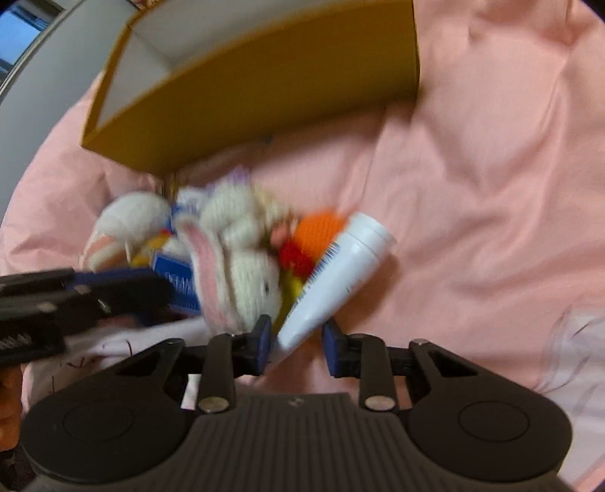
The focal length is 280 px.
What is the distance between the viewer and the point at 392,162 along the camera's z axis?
0.192 meters

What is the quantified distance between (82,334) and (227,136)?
0.706ft

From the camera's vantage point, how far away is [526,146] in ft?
0.366

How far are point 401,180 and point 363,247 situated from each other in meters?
0.090

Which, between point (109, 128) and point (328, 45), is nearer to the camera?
point (328, 45)

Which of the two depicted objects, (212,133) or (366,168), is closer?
(366,168)

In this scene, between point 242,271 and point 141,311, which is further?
point 242,271

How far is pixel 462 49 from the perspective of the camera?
150mm

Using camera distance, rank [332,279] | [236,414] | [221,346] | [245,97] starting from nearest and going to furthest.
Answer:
[236,414] < [221,346] < [332,279] < [245,97]

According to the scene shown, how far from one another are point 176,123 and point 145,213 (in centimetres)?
9.0

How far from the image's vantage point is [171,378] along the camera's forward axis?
0.222 ft

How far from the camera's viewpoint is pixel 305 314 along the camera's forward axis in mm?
131

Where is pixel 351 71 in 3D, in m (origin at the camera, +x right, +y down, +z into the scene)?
(0.041, -0.137, 0.178)

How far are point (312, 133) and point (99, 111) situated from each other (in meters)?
0.228

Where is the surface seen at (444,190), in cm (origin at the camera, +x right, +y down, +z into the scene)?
(9.0, -3.9, 15.3)

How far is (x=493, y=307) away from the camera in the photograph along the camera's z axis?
0.123 meters

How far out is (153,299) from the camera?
0.437 feet

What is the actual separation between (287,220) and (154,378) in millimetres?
157

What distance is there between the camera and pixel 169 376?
0.066 metres

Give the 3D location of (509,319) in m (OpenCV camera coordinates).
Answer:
(0.109, 0.033, 0.112)

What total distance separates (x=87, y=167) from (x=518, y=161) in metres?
0.407

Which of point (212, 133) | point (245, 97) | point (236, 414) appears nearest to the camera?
point (236, 414)

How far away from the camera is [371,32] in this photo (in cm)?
13.9
